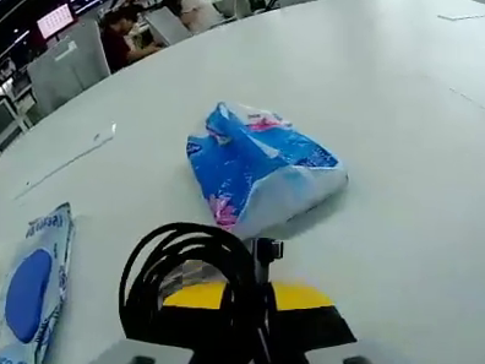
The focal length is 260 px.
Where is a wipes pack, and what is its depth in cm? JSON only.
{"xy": [261, 173], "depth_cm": 16.7}
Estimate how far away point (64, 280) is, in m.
0.189
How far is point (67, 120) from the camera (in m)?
0.628
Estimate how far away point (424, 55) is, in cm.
33.8
